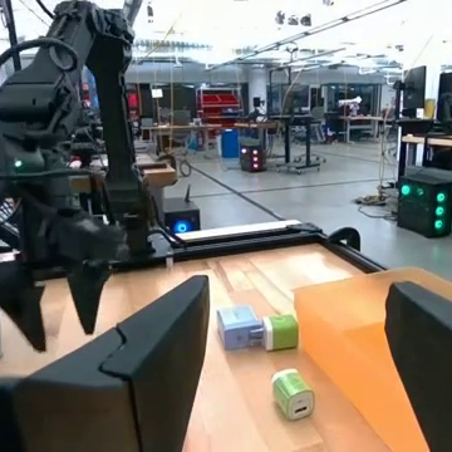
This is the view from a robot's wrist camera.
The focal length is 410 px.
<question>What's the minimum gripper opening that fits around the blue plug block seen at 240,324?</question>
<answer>4.9 cm</answer>
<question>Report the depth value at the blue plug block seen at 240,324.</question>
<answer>48.5 cm or so.</answer>
